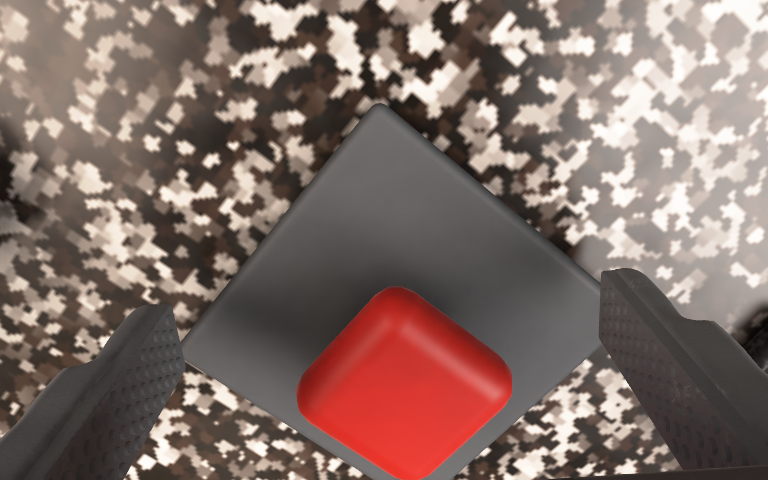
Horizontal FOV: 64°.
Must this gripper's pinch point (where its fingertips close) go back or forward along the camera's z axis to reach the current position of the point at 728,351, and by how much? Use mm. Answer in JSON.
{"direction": "back", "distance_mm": 46}

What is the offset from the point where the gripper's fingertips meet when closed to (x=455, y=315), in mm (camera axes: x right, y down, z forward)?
(20, 1, 19)

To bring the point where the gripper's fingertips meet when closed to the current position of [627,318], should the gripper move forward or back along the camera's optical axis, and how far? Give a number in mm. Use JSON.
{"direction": "back", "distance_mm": 22}

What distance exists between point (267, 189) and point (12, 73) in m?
0.072

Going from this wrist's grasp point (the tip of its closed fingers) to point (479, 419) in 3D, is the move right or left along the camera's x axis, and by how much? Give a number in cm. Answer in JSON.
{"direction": "right", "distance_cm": 2.3}

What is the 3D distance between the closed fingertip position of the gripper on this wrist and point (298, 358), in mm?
40

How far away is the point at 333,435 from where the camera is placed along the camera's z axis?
0.158 metres

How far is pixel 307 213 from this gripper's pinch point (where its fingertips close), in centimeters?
3.7

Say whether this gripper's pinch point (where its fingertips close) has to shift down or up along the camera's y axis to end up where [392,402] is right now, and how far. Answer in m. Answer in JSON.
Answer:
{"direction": "down", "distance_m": 0.019}

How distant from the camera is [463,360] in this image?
0.492ft

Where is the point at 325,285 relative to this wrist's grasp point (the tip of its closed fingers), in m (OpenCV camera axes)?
(-0.018, -0.008, 0.016)

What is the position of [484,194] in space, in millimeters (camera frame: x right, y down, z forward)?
(27, -12, 168)

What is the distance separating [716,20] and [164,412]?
0.652 ft

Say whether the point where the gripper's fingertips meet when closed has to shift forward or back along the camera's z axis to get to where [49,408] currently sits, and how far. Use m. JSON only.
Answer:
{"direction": "back", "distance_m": 0.044}

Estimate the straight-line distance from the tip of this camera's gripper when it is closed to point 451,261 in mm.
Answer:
27

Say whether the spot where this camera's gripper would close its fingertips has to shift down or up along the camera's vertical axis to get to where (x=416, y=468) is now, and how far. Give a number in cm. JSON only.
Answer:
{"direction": "down", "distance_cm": 3.8}

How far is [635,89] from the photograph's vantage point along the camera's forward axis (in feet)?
0.533

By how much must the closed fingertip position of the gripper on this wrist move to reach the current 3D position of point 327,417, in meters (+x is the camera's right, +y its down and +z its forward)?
(-0.015, 0.023, -0.008)

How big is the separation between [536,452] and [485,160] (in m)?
0.105

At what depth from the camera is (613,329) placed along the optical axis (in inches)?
5.93
